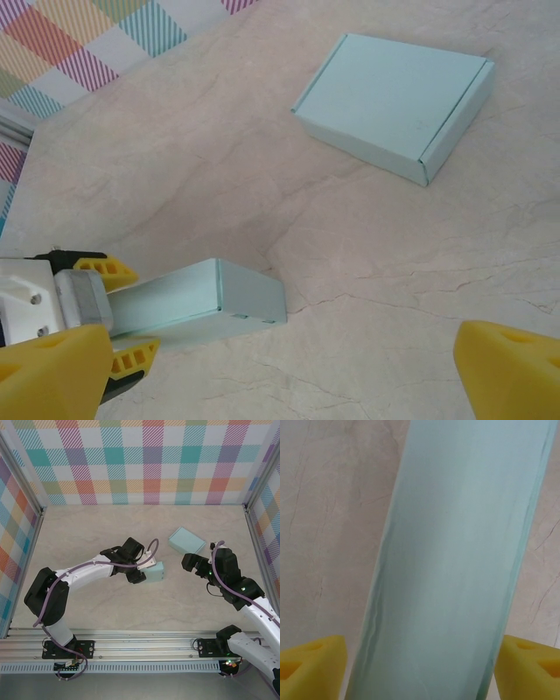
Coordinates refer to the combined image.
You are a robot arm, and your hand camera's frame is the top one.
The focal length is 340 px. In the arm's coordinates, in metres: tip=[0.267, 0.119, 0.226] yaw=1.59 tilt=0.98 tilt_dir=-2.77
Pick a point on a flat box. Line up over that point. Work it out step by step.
Flat box: pixel (398, 105)
Where the gripper would land: (410, 358)
Error right in the picture ≈ 0.031 m, ignoring height (the point only appears left of the landing spot because of the viewpoint)
Error up in the picture ≈ 0.202 m
Picture right, in the arm's axes = (cos(yaw), sin(yaw)) = (cos(1.59), sin(1.59)) = (-0.019, 1.000)
Picture up, in the arm's axes = (-sin(yaw), cos(yaw)) = (-1.000, -0.019)
Move = error right · picture right + error up · picture up = 0.031 · (-0.019, 1.000) + 0.202 · (-1.000, -0.019) = (-0.203, 0.027) m
New position = tip + move = (0.267, 0.119) + (-0.203, 0.027) = (0.064, 0.146) m
Length of the move = √((-0.203)² + 0.027²) = 0.205 m
Lined up before moving (within 0.02 m)? 0.205 ≥ 0.02, so no
